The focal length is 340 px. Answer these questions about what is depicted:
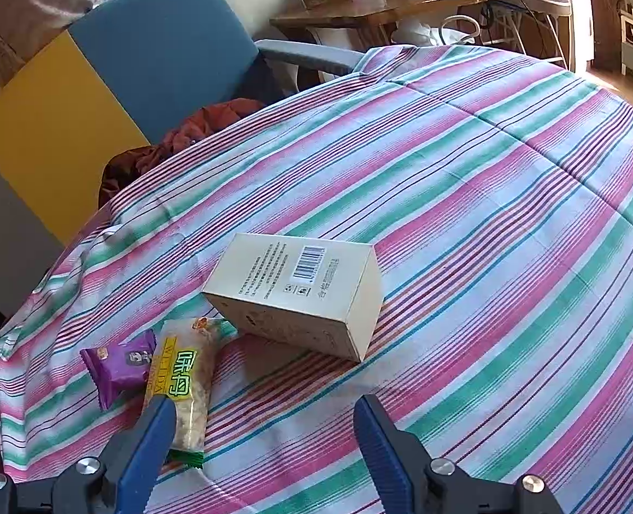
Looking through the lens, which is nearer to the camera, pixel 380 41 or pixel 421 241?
pixel 421 241

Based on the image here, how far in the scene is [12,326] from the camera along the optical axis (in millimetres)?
386

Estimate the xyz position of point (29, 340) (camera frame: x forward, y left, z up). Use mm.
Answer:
(308, 370, -96)

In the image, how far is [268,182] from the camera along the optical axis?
0.335 metres

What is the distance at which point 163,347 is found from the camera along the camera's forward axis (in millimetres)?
215

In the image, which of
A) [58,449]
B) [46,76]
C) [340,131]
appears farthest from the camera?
[46,76]

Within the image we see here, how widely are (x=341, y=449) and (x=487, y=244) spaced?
0.550 feet

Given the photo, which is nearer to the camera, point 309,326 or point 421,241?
point 309,326

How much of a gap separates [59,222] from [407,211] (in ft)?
2.969

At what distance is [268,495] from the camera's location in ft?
0.505

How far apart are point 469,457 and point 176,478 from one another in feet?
0.596

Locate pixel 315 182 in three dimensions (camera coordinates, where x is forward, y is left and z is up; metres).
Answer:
(0.315, 0.000, 0.071)

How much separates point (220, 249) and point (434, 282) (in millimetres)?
185

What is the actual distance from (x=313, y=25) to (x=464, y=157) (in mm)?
765

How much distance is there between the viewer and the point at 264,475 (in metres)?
0.163

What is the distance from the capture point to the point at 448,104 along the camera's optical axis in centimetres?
34.4

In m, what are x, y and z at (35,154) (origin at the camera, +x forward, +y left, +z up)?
(0.621, 0.705, 0.308)

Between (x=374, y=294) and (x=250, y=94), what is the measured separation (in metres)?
0.797

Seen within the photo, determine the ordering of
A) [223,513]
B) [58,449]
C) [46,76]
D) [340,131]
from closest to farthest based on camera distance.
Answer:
[223,513], [58,449], [340,131], [46,76]

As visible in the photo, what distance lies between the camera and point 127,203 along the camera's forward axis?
1.181ft

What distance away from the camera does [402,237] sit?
245 mm

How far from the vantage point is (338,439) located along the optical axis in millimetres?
168

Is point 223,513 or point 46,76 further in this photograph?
point 46,76
